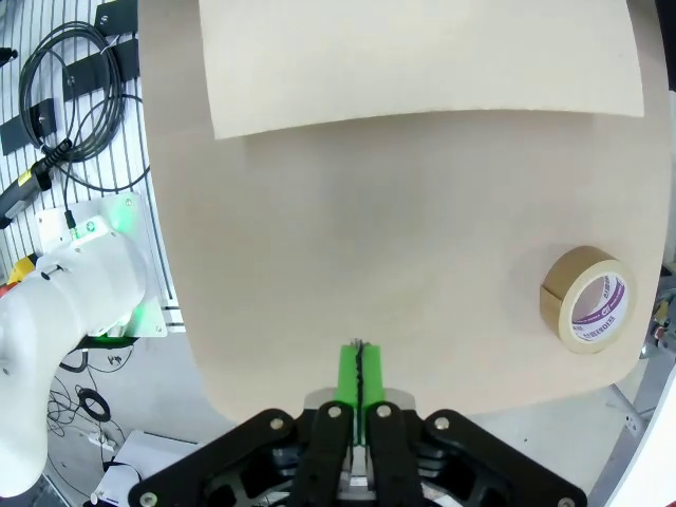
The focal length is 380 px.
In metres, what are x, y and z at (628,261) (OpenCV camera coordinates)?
(0.352, -0.001, 0.362)

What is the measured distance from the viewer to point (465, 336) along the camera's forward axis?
39.7cm

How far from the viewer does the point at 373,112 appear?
0.23 metres

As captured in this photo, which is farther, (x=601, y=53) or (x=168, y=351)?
(x=168, y=351)

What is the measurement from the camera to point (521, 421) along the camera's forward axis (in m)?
1.54

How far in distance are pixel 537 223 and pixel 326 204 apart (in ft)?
0.72

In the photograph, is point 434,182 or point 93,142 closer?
point 434,182

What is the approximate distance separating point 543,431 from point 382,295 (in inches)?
68.89

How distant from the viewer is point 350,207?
0.36m

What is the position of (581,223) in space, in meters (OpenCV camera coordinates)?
(0.265, -0.043, 0.351)

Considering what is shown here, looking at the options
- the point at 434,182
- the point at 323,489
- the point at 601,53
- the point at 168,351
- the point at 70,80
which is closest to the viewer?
the point at 323,489

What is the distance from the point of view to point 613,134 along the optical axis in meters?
0.32

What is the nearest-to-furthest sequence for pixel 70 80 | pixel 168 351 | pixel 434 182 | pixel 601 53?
1. pixel 601 53
2. pixel 434 182
3. pixel 70 80
4. pixel 168 351

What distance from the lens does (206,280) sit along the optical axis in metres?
0.39

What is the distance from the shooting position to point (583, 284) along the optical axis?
324mm

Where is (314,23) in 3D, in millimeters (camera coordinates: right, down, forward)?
(-16, -156, 212)

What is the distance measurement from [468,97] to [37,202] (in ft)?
2.23

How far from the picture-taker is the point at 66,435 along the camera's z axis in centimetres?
173.3

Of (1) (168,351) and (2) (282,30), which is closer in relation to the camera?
(2) (282,30)

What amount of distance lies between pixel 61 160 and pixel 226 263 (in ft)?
1.20

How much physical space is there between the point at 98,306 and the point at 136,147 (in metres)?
0.24

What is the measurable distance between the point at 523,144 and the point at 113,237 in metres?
0.55

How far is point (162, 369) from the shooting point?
1.50 meters
